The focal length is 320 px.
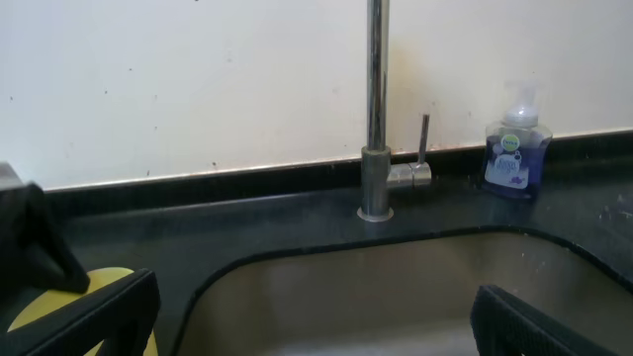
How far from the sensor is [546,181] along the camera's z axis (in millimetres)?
583

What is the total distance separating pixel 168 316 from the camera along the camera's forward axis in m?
0.336

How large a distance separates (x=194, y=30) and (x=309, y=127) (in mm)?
233

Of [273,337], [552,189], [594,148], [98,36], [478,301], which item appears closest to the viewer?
[478,301]

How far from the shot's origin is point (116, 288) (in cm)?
7.9

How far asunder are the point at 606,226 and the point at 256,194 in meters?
0.534

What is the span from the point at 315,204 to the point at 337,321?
20.5cm

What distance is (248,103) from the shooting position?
53.9cm

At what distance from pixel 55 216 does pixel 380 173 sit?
0.545 metres

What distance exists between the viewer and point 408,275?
447 mm

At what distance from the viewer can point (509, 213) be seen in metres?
0.496

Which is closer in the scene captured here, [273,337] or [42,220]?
[42,220]

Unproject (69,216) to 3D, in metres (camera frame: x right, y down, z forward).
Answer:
(-0.423, 0.059, 0.548)

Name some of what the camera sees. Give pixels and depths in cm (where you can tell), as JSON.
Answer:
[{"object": "soap bottle", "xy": [514, 159], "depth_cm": 52.6}, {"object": "tap", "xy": [375, 110], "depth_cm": 44.9}, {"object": "yellow cup", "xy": [110, 274]}]

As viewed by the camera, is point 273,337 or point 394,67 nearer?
point 273,337

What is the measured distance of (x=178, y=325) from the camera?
1.065 feet

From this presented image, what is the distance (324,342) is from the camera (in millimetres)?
370

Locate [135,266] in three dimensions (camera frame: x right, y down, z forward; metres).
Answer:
(-0.234, 0.110, 0.415)
